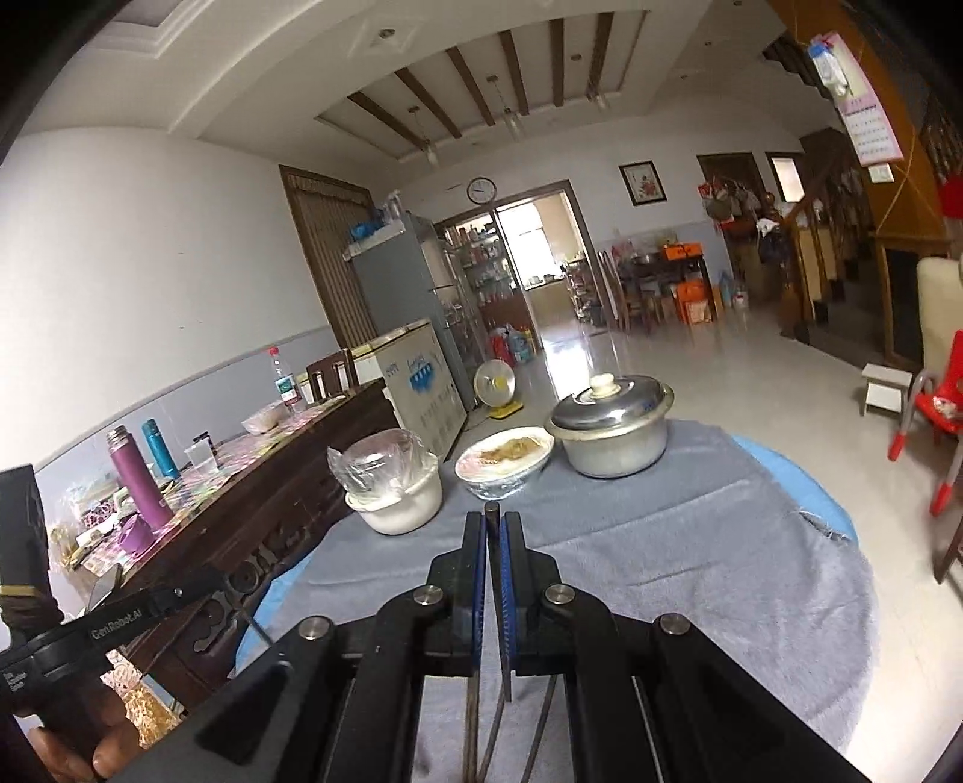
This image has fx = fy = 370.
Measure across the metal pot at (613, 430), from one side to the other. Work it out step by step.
Physical size ≈ 15.8 cm
Opposite edges: (590, 385), (650, 465)
Size in the image = √((650 - 590)² + (465 - 385)²) = 100 px
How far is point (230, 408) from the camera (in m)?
1.520
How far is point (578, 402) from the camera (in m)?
0.583
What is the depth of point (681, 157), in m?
3.306
